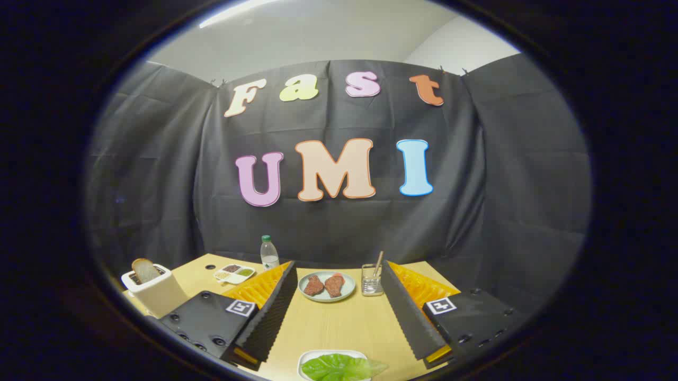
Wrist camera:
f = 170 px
[INFO] lens-to-pixel (438, 149) distance: 0.796m
[INFO] range to pixel (491, 218): 0.708m
[INFO] spatial distance pixel (491, 218) to pixel (438, 149): 0.548m
[INFO] distance between pixel (440, 178) and pixel (253, 255): 1.133m
[INFO] pixel (440, 178) distance from viewpoint: 0.796m
[INFO] camera range to pixel (240, 146): 0.824m
